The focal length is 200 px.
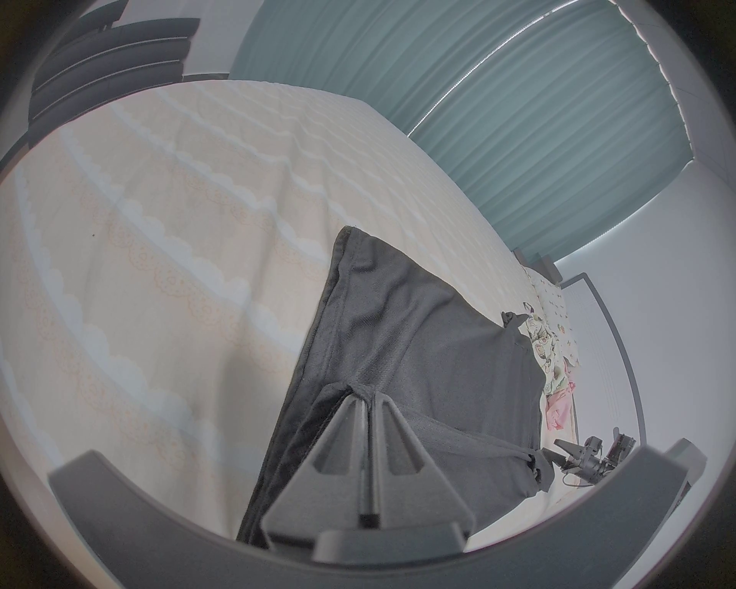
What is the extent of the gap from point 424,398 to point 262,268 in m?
0.176

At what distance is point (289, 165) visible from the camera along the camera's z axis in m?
0.206

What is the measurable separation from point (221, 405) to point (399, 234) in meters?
0.272

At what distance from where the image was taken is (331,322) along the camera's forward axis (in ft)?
0.487

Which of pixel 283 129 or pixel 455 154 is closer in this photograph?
pixel 283 129

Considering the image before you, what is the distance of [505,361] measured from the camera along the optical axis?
0.300m

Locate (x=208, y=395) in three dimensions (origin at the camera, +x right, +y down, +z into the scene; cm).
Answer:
(-8.5, 5.4, 8.2)

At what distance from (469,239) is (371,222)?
1.365 feet

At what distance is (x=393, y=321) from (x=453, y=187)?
0.997 meters

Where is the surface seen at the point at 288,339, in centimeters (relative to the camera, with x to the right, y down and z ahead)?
(-5.3, 3.0, 12.6)

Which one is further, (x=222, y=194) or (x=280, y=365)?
(x=222, y=194)

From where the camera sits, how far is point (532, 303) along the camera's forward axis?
0.846m

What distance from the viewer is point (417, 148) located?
882mm

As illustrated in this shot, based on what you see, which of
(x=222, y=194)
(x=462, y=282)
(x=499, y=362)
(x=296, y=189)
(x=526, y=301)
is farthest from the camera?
(x=526, y=301)

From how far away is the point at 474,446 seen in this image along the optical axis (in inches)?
6.65

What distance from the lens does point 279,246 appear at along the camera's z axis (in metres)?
0.151

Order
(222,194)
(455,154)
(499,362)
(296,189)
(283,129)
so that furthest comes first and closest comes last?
(455,154)
(499,362)
(283,129)
(296,189)
(222,194)

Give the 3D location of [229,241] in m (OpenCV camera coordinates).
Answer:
(-0.101, -0.039, 0.125)

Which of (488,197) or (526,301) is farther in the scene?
(488,197)

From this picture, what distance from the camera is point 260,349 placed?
112mm

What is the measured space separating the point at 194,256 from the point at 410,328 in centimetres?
18.8

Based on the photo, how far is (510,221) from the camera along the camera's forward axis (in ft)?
4.590

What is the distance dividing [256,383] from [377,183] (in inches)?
13.45
